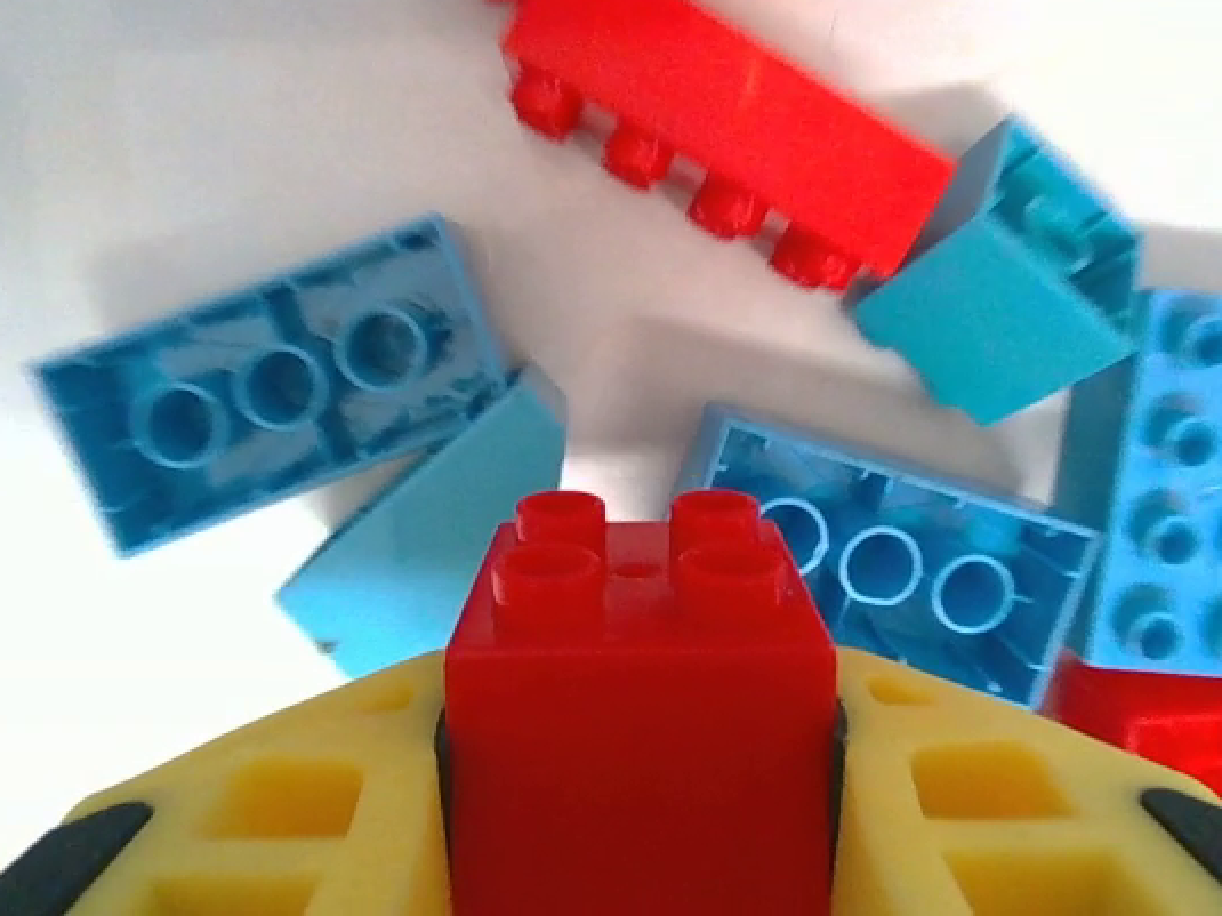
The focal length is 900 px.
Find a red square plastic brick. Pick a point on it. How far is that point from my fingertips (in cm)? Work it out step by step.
Where the fingertips would meet: at (644, 701), depth ≈ 9.4 cm
Red square plastic brick: at (640, 700), depth ≈ 6.9 cm
Ahead = object depth - fingertip depth = 6.9 - 9.4 = -2.5 cm
Right of the fingertips ≈ -0.1 cm
Down from the fingertips ≈ -0.9 cm
Distance = √(ahead² + right² + down²) = √((-2.5)² + (-0.1)² + (-0.9)²) = 2.7 cm
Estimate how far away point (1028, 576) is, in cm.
14.9
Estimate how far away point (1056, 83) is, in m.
0.158
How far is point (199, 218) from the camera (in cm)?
15.1
